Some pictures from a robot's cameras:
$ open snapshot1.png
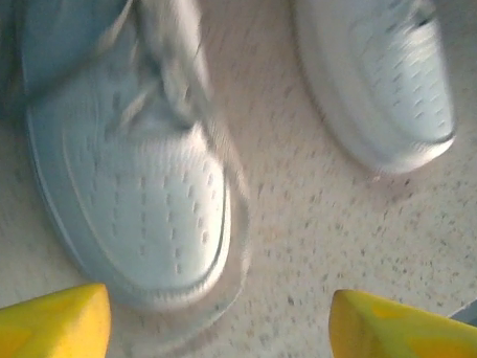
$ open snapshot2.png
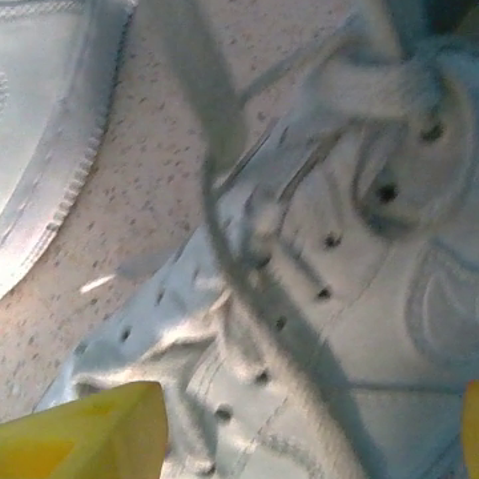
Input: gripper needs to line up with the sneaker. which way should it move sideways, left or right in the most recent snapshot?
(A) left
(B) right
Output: A
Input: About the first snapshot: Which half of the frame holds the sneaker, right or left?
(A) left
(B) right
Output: B
